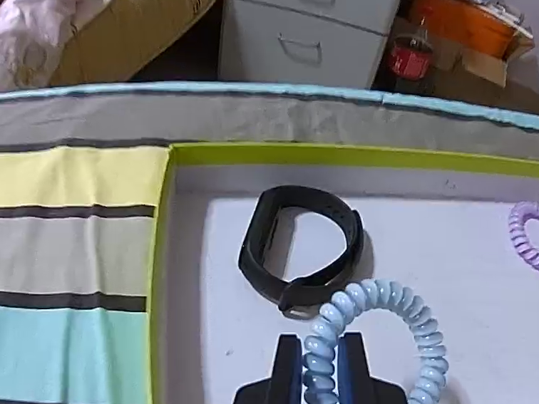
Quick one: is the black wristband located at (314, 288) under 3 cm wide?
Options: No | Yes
No

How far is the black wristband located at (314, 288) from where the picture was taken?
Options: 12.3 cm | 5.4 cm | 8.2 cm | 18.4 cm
18.4 cm

